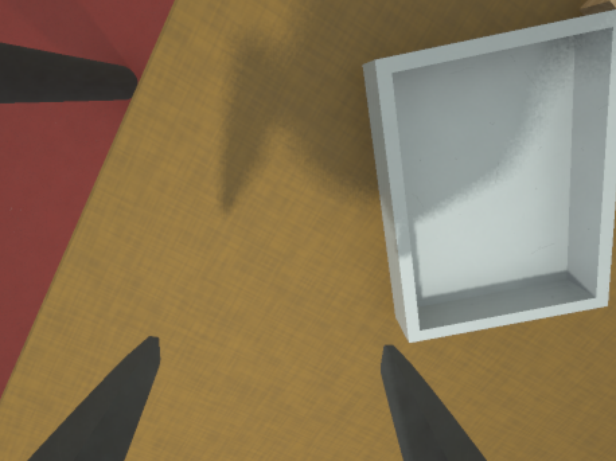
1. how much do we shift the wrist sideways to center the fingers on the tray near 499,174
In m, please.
0.107 m right
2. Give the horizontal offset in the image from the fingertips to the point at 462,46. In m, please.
0.072 m right
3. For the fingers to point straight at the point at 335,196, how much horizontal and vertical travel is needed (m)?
0.029 m right / 0.035 m up
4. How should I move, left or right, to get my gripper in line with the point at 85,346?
left
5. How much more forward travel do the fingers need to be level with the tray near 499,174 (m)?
0.064 m
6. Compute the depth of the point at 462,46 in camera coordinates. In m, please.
0.135 m
